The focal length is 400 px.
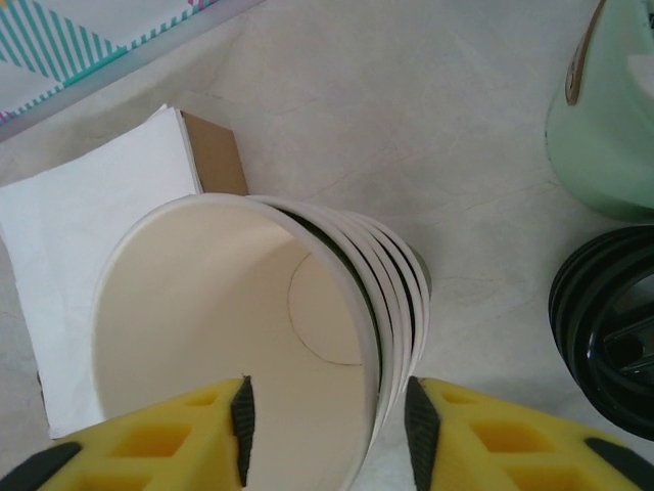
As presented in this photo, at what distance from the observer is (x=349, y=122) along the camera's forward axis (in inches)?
11.23

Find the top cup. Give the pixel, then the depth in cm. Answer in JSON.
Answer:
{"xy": [205, 297], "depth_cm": 15.2}

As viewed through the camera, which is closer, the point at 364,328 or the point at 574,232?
the point at 364,328

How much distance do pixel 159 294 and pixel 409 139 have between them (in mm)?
198

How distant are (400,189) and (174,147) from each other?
0.153m

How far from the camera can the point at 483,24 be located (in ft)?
0.823

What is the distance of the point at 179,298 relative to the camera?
0.461ft

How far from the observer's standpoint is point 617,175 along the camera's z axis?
0.153 metres

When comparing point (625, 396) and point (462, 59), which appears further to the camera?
point (462, 59)

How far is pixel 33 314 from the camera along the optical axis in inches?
12.93

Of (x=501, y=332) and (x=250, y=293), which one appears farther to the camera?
(x=501, y=332)

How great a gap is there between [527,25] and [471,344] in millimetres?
200

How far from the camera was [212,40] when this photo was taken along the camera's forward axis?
12.94 inches

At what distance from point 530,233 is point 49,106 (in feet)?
1.559

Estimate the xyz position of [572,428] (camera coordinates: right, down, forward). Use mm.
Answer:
(41, 30, 66)

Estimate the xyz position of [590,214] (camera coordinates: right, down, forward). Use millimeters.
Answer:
(156, -19, 231)

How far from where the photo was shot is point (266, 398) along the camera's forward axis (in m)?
0.161

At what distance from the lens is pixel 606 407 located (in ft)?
0.578
